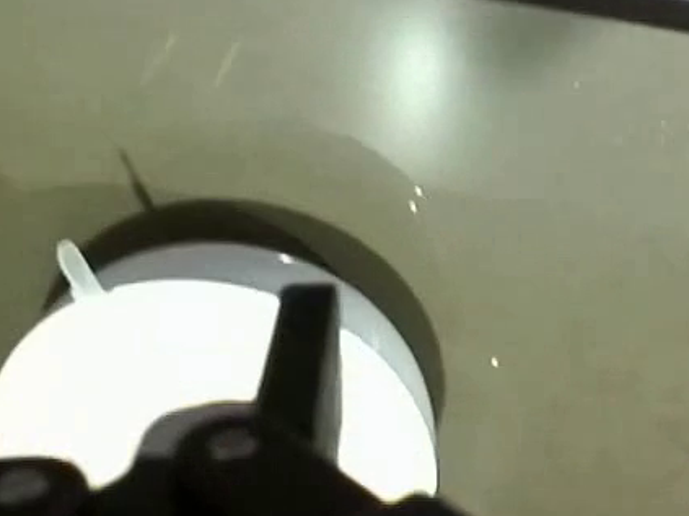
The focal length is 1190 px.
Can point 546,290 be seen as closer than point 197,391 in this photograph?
No

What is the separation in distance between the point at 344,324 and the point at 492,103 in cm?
9.9

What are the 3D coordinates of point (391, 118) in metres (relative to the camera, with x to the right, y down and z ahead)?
(0.018, -0.053, 0.453)

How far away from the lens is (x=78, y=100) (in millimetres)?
468

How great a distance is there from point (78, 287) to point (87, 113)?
70mm

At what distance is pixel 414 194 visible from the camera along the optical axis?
1.530ft

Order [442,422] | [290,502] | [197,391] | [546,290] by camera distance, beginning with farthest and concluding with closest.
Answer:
[442,422] → [546,290] → [197,391] → [290,502]

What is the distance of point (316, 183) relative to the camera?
18.51 inches

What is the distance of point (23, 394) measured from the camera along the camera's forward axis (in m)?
0.456

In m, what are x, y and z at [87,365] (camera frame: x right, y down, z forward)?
(-0.093, 0.039, 0.448)

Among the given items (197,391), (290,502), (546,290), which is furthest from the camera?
(546,290)

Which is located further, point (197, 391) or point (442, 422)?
point (442, 422)

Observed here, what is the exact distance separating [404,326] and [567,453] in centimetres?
9.3

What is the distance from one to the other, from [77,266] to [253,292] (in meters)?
0.071

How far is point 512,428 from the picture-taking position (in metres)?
0.512

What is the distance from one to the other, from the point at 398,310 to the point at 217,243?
0.079 m

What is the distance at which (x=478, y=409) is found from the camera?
0.509m

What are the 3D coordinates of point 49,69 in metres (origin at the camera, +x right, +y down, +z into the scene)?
(-0.111, -0.072, 0.463)

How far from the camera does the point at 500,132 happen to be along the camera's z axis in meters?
0.449

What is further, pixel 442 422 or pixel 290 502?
pixel 442 422

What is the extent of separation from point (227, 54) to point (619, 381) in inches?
8.21

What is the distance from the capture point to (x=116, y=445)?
1.489ft

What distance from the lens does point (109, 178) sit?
483 mm
